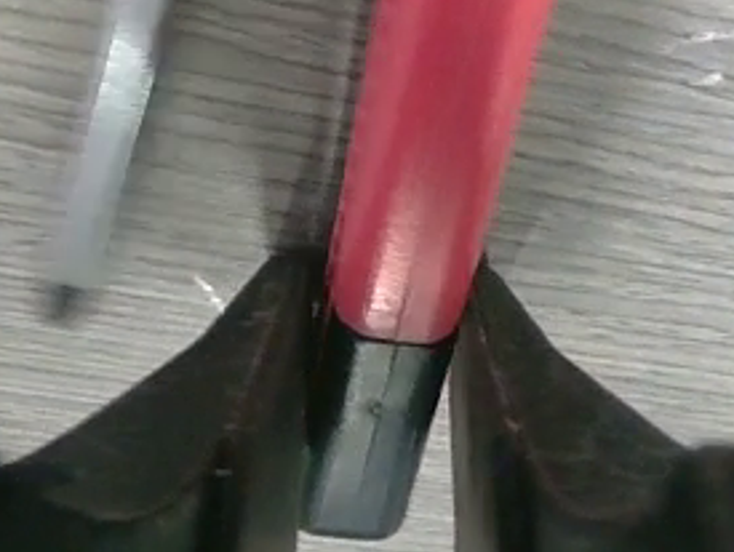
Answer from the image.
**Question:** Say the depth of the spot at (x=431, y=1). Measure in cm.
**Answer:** 10 cm

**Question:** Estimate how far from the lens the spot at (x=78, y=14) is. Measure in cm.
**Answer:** 12 cm

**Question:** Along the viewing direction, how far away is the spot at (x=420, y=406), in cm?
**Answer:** 14 cm

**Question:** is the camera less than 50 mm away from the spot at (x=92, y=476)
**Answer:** No

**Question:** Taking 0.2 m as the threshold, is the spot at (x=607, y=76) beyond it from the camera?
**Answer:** No

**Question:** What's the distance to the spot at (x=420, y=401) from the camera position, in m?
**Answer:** 0.14 m

